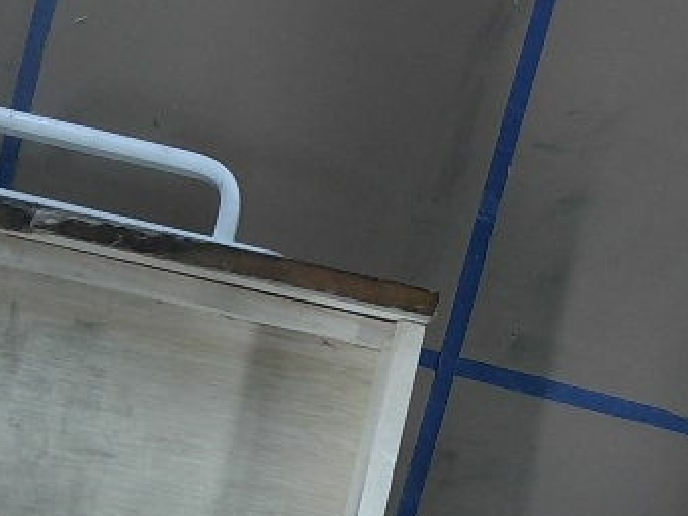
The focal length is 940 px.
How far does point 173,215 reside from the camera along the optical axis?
1.594ft

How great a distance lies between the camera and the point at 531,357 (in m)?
0.490

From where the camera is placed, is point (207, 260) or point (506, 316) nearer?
point (207, 260)

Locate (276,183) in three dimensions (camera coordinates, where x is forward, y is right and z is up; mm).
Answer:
(486, -35, 39)

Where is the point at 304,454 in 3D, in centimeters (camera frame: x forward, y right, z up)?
(38.1, -1.6, -8.1)

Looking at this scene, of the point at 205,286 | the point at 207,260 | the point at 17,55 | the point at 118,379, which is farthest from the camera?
the point at 17,55

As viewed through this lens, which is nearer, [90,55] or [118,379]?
[118,379]

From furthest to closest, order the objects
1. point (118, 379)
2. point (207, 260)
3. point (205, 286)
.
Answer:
point (118, 379) > point (205, 286) > point (207, 260)

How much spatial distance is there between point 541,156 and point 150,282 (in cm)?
22.9

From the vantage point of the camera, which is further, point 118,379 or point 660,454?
point 660,454

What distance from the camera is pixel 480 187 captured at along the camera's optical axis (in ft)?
1.599

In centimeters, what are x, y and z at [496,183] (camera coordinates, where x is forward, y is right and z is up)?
(48.8, 7.9, 3.8)

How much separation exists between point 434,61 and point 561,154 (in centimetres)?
8.1

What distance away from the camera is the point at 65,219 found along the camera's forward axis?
0.323 meters

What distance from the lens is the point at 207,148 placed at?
485 mm

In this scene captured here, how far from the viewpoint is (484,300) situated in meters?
0.489

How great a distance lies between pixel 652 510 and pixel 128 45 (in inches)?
14.41

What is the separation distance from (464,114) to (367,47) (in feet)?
0.198

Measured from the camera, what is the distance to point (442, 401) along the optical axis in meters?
0.489

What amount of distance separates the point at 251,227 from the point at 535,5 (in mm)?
184

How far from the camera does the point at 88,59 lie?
0.483m

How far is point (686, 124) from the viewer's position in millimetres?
489

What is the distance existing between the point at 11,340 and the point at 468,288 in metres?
0.229
